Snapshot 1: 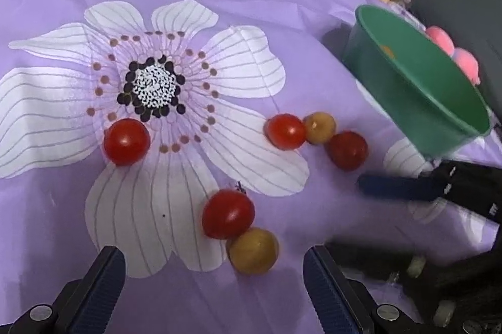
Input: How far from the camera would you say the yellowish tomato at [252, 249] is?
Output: 6.2 in
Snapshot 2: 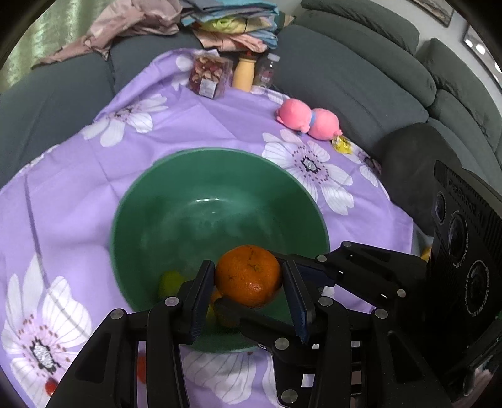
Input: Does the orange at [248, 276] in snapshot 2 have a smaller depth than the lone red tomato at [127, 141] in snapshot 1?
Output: yes
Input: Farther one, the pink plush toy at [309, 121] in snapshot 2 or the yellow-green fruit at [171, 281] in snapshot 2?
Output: the pink plush toy
